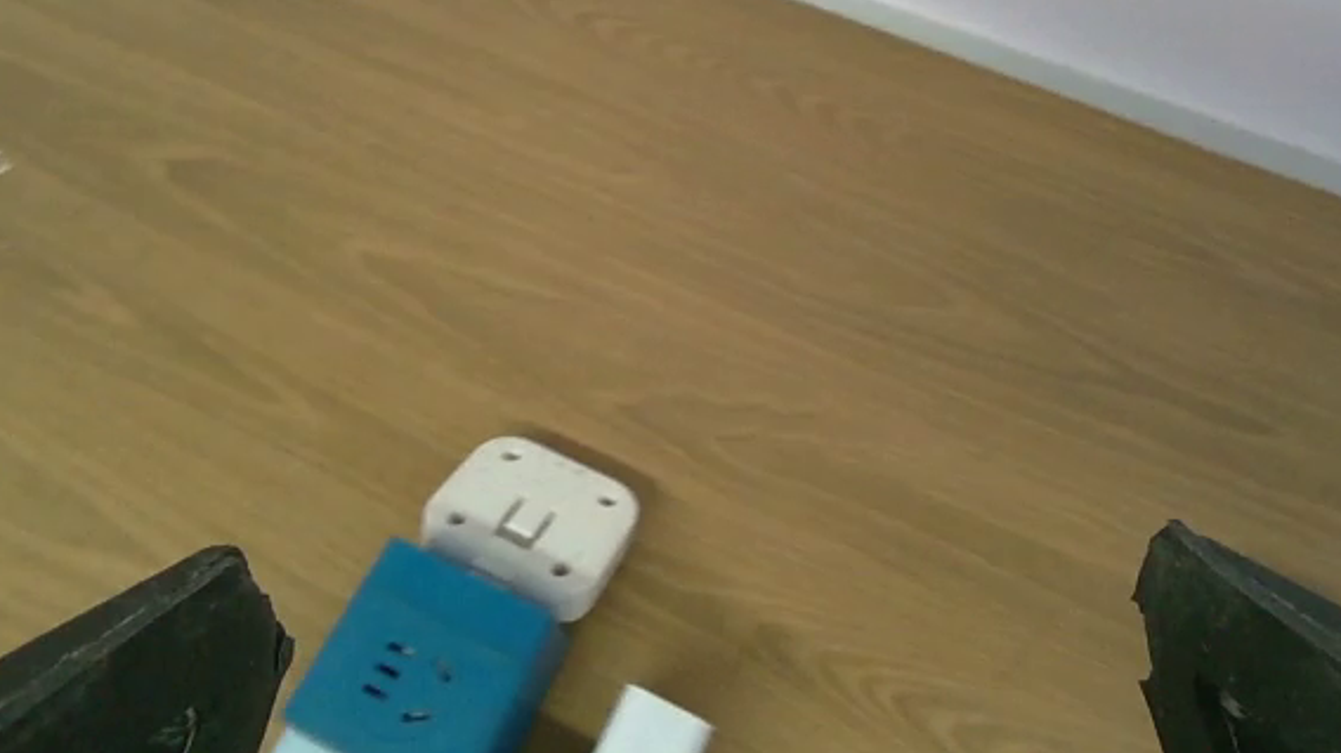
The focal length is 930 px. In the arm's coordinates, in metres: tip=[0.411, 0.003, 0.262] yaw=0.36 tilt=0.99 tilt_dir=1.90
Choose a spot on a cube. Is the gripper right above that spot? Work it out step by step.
Cube: pixel (426, 671)
Where the gripper would land: (686, 740)
Error right in the image: about -0.076 m
Error up in the image: about 0.018 m
Image right, in the arm's axes = (cos(yaw), sin(yaw)) = (cos(0.36), sin(0.36)) = (0.936, 0.352)
Image up, in the arm's axes = (-sin(yaw), cos(yaw)) = (-0.352, 0.936)
Move = error right * image right + error up * image up = -0.076 * (0.936, 0.352) + 0.018 * (-0.352, 0.936) = (-0.077, -0.010) m
Target = tip + move = (0.411, 0.003) + (-0.077, -0.010) = (0.334, -0.007) m
Distance to move = sqrt((-0.077)^2 + (-0.010)^2) = 0.078 m
Lined up (within 0.02 m)? 0.078 >= 0.02, so no
